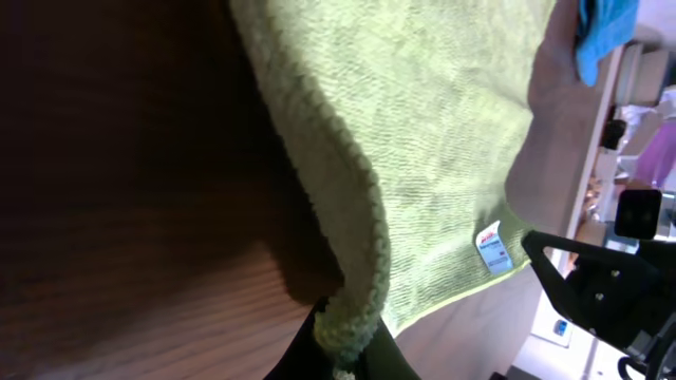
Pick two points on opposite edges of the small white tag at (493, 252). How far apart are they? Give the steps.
Actual span ≈ 4.0 cm
Edge pixels: (486, 228), (500, 273)
Span in pixels = sqrt((500 - 486)^2 + (273 - 228)^2) = 47 px
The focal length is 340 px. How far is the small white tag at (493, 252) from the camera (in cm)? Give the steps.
Depth = focal length * actual span / span in pixels = 340 * 4.0 / 47 = 28.9 cm
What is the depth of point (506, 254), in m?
0.277
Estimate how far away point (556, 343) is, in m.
2.952
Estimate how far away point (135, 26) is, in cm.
6.9
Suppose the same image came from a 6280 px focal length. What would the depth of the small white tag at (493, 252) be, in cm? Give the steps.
Depth = focal length * actual span / span in pixels = 6280 * 4.0 / 47 = 534.5 cm
